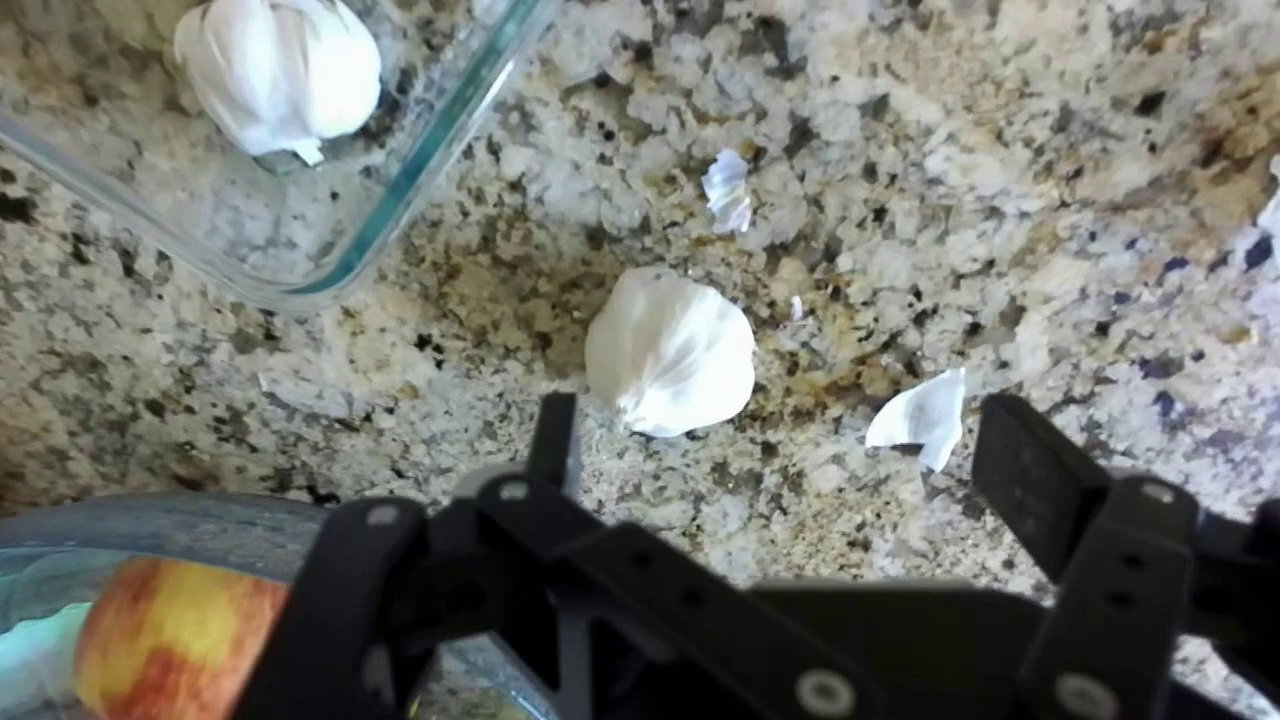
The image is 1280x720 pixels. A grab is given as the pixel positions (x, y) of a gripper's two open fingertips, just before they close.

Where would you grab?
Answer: [[566, 386], [778, 311]]

